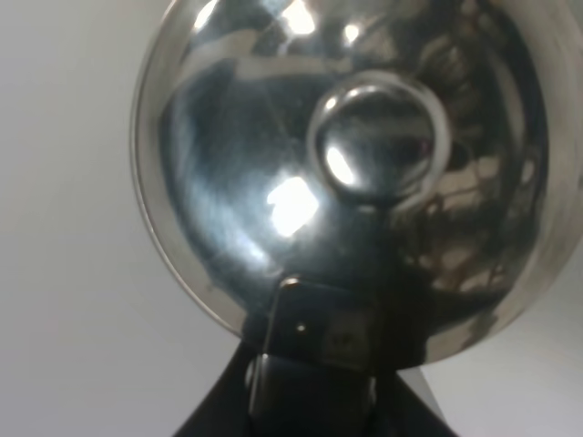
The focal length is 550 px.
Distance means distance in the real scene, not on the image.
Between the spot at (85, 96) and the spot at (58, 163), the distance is 3.6 centimeters.
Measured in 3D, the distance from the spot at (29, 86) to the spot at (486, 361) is 25.2 centimeters.
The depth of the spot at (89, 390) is 26.3 centimeters.
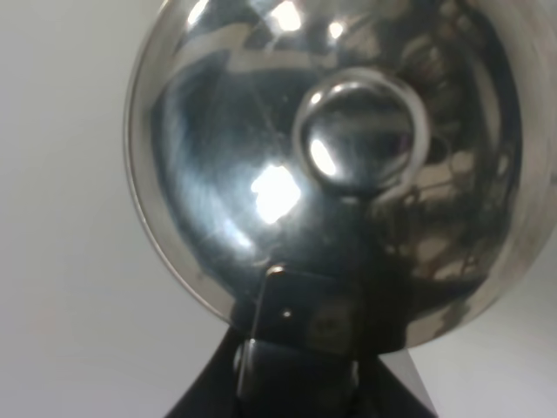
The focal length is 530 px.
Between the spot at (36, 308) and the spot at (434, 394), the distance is 20.2 centimeters.
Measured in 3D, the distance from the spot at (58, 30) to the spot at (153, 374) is 18.6 centimeters.
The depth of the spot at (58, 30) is 28.2 centimeters.
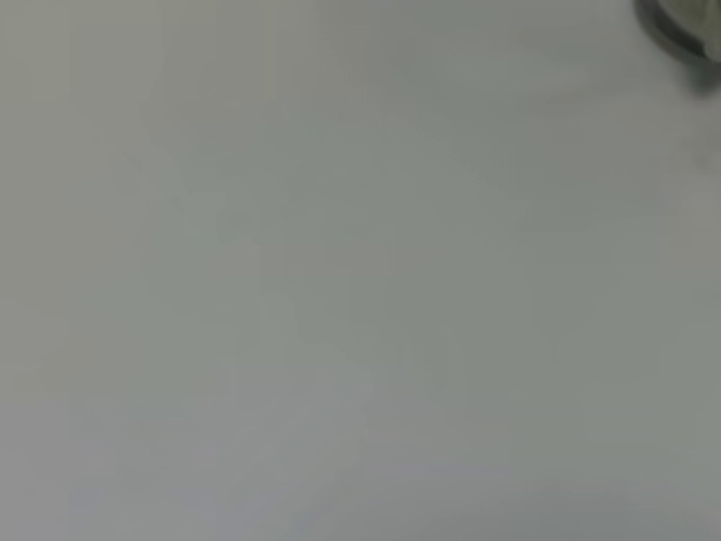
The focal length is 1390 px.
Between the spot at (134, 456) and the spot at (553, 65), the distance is 21.2 centimeters.
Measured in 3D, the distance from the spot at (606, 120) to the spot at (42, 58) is 20.2 centimeters.
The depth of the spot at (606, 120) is 48.8 centimeters.
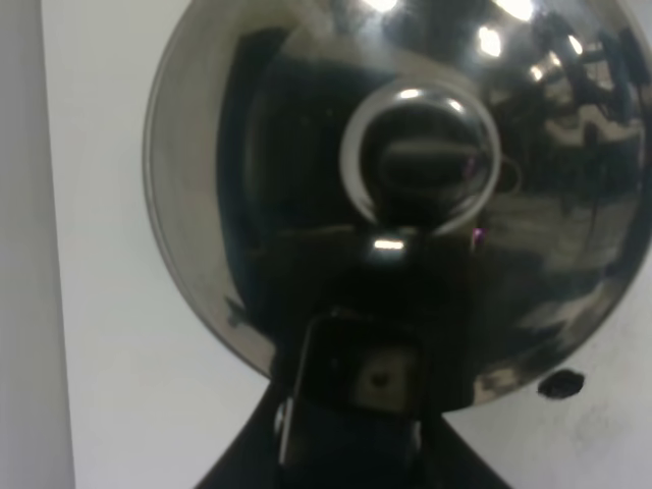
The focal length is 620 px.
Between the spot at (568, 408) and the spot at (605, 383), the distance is 1.6 centimeters.
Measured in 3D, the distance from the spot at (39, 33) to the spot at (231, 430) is 21.4 centimeters.
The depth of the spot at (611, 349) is 21.3 centimeters.
